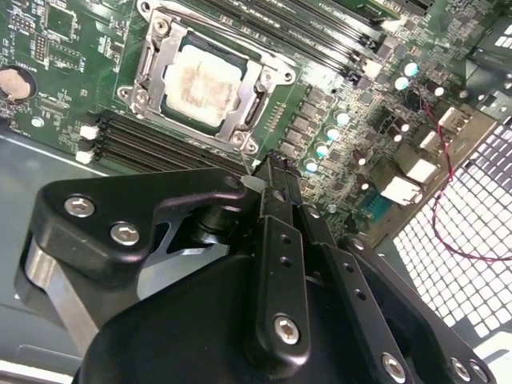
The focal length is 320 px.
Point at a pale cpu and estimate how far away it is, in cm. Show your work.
Location: (200, 80)
Endpoints: (166, 69), (233, 101)
Apparent size = √((233 − 166)² + (101 − 69)²) = 74 px
True size ≈ 4.6 cm
Depth = focal length × true size ÷ apparent size = 320 × 4.6 ÷ 74 = 19.9 cm
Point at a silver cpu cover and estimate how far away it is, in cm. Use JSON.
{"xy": [149, 73], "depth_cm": 19.8}
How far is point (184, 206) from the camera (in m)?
0.092
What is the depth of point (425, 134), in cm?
21.0
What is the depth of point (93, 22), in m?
0.188
